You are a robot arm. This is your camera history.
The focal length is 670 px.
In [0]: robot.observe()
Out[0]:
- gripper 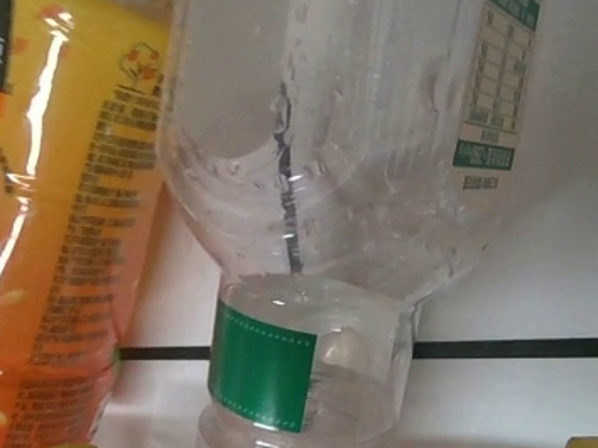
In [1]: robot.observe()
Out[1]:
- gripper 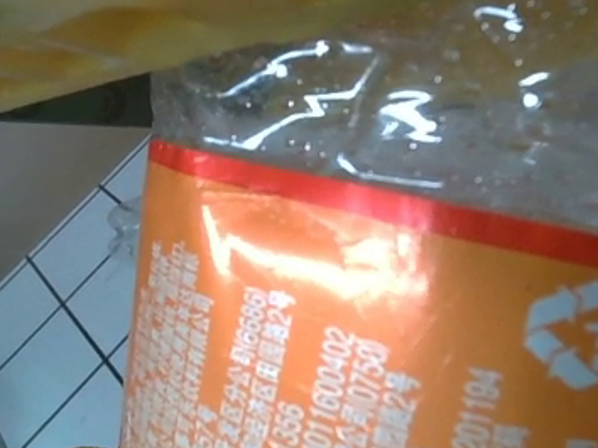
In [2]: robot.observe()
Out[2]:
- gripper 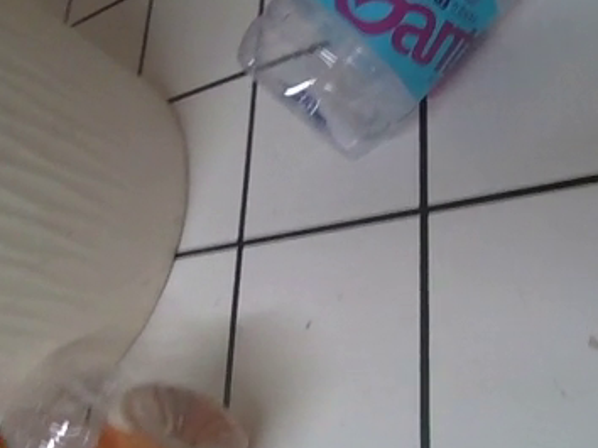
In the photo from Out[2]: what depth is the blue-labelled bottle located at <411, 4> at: 9in
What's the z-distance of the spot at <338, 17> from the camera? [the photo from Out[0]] 4in
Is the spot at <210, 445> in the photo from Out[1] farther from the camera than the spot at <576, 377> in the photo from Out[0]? no
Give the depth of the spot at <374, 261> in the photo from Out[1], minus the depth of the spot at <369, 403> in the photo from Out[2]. -8in
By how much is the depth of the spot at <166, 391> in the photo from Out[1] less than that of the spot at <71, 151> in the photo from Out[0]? 3in
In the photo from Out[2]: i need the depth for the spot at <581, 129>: 10in
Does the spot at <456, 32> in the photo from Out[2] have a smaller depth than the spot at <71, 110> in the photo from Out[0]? no
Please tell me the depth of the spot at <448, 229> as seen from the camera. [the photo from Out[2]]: 10in
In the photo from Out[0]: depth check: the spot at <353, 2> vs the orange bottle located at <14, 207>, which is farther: the orange bottle located at <14, 207>
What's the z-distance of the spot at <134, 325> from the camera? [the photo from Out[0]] 8in
